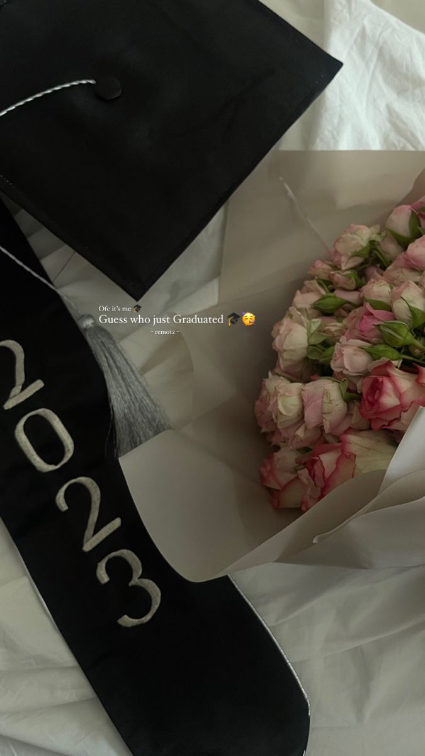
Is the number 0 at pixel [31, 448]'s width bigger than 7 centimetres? no
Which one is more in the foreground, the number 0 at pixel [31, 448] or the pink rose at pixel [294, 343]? the pink rose
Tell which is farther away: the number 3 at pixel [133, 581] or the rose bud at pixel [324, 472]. the number 3
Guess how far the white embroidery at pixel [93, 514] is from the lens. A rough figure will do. 72 centimetres
